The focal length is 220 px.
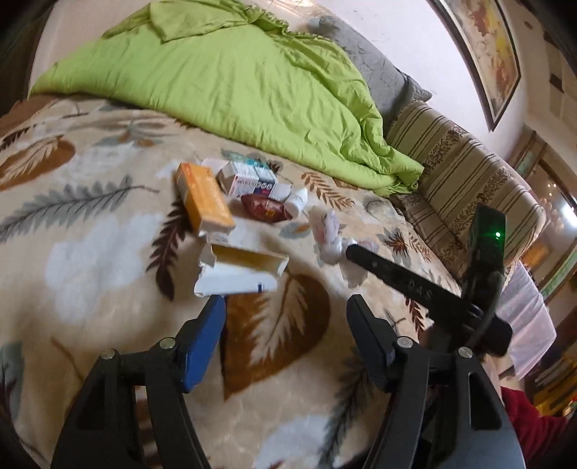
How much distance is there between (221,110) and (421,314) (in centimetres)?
57.6

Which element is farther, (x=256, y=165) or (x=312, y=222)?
(x=256, y=165)

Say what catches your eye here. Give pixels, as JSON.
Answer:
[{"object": "long white box", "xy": [242, 274]}]

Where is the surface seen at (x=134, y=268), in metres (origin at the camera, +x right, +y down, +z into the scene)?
(-0.127, 0.023, 0.151)

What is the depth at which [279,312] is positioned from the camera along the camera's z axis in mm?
206

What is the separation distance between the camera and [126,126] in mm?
276

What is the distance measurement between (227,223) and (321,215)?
0.100 meters

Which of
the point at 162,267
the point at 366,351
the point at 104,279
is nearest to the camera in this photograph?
the point at 366,351

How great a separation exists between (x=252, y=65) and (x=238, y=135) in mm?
229

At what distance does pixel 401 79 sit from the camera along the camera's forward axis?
75.9 cm

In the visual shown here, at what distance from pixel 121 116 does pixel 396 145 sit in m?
0.996

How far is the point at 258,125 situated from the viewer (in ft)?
1.528

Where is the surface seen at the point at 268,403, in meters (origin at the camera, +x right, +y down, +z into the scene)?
(-0.014, 0.124, 0.135)

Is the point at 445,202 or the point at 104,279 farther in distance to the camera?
the point at 445,202

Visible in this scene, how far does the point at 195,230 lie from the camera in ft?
0.716

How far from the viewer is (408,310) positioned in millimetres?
324

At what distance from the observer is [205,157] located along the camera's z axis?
34.1 cm

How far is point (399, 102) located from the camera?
0.833m
